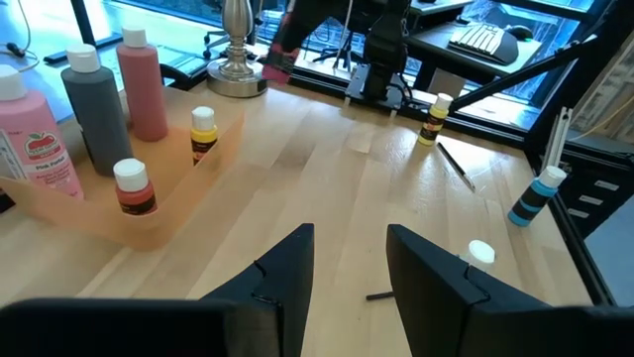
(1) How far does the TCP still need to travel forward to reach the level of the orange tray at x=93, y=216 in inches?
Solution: around 7.8 inches
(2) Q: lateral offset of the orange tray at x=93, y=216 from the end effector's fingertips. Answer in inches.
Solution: 9.6 inches left
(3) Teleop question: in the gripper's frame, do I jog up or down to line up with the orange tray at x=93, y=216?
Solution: down
